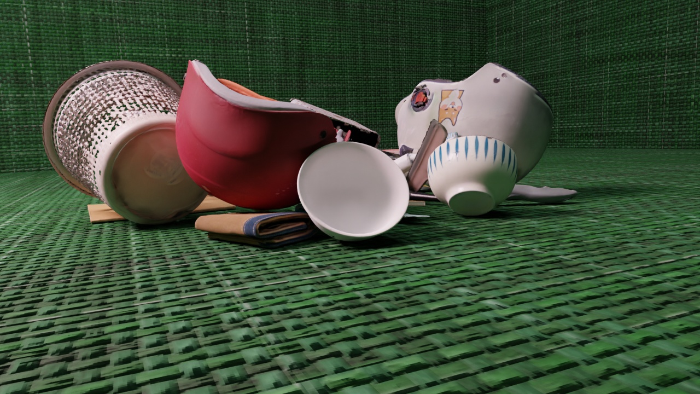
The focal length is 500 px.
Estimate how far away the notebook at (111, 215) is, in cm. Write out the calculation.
Edge pixels: (88, 214), (229, 203)
Actual size parallel to the image plane ≈ 23.2 cm
Apparent size = √((229 - 88)² + (214 - 203)²) = 141 px
Distance = focal length × actual size / apparent size = 500 × 23.2 / 141 = 82.3 cm
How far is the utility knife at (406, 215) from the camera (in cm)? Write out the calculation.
Edge pixels: (295, 206), (424, 217)
Actual size parallel to the image plane ≈ 17.1 cm
Apparent size = √((424 - 295)² + (217 - 206)²) = 129 px
Distance = focal length × actual size / apparent size = 500 × 17.1 / 129 = 66.3 cm
